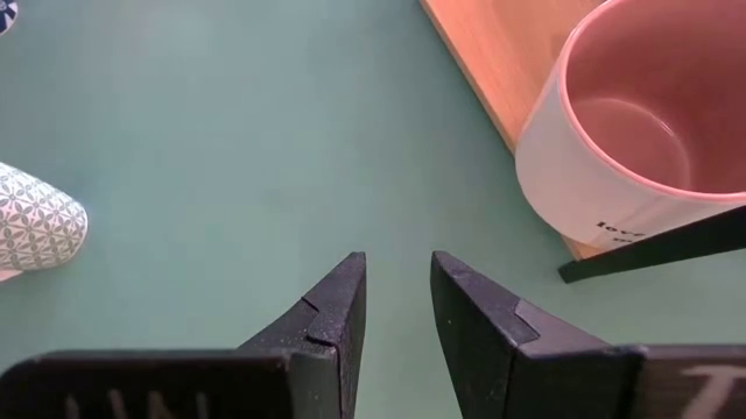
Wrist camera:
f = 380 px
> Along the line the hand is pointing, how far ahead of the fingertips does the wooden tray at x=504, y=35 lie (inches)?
It's 8.0 inches.
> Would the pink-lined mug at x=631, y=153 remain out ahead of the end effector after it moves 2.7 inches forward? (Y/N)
Y
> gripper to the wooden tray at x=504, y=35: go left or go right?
The answer is right.
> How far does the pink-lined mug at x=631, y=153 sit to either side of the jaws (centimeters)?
My estimate is 13.8 centimeters to the right.
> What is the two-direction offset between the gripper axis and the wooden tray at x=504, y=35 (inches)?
Go 3.3 inches to the right and 3.0 inches up.
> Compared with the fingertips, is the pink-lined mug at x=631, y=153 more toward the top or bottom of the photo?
The pink-lined mug at x=631, y=153 is closer to the top edge than the fingertips.
